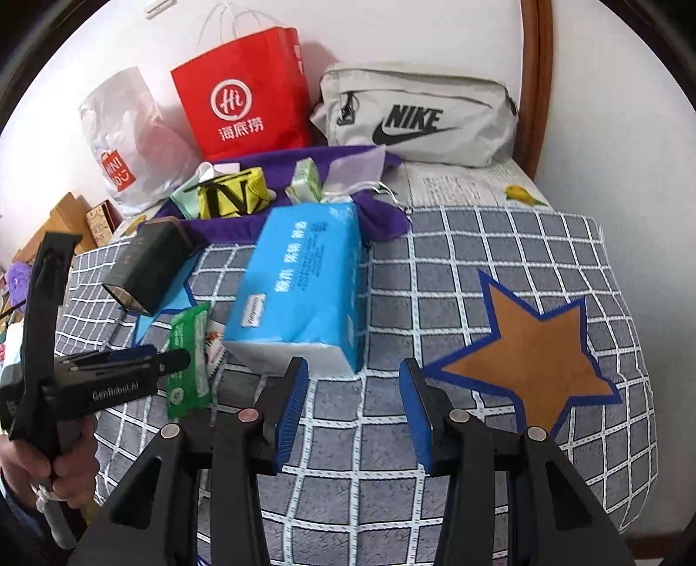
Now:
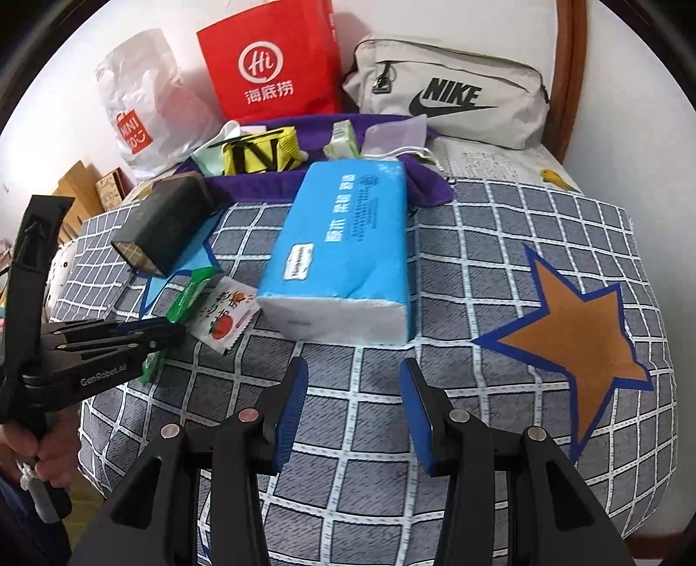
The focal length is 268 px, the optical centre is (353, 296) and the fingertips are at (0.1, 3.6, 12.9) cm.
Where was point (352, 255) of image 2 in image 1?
[297, 304]
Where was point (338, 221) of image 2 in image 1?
[286, 271]
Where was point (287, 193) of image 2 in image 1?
[254, 235]
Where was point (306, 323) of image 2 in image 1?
[265, 360]
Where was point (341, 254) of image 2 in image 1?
[287, 302]
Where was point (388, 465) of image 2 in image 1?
[335, 481]
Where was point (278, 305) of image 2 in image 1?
[239, 347]
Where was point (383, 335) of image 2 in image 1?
[331, 370]
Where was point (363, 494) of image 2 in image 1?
[314, 505]
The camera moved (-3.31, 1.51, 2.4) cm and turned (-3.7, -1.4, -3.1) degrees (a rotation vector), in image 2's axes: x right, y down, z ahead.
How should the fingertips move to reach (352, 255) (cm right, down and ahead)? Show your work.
Match in image 1: (297, 304)
Lens distortion: small
With the camera's turn undone = (297, 304) rotated by (3.7, 1.4, 3.1) degrees = (304, 284)
Shift in x = 304 - 352 = -48 px
Pixels from centre = 304 - 353 = -49 px
Depth = (focal length * move right - pixels from centre * move ahead) / shift = (268 * (-3.31) - (-49) * 2.4) / (-48) = (-887.08 - (-117.6)) / (-48) = -769.48 / (-48) = 16.0 cm
Right of the camera = (x - centre x) * depth / focal length = (352 - 353) * 16.0 / 268 = -0.1 cm
Down from the camera = (y - centre y) * depth / focal length = (255 - 296) * 16.0 / 268 = -2.4 cm
Offset = (right, down, depth) - fingertips = (-0.1, -2.4, 16.0) - (0.1, 3.6, 12.9) = (-0.2, -6.0, 3.1) cm
Between the fingers? no
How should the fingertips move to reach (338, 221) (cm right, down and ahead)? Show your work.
Match in image 1: (286, 271)
Lens distortion: small
With the camera's turn undone = (286, 271) rotated by (3.7, 1.4, 3.1) degrees = (294, 250)
Shift in x = 294 - 338 = -44 px
Pixels from centre = 294 - 353 = -59 px
Depth = (focal length * move right - pixels from centre * move ahead) / shift = (268 * (-3.31) - (-59) * 2.4) / (-44) = (-887.08 - (-141.6)) / (-44) = -745.48 / (-44) = 16.9 cm
Right of the camera = (x - centre x) * depth / focal length = (338 - 353) * 16.9 / 268 = -0.9 cm
Down from the camera = (y - centre y) * depth / focal length = (221 - 296) * 16.9 / 268 = -4.7 cm
Offset = (right, down, depth) - fingertips = (-0.9, -4.7, 16.9) - (0.1, 3.6, 12.9) = (-1.0, -8.3, 4.0) cm
Between the fingers? no
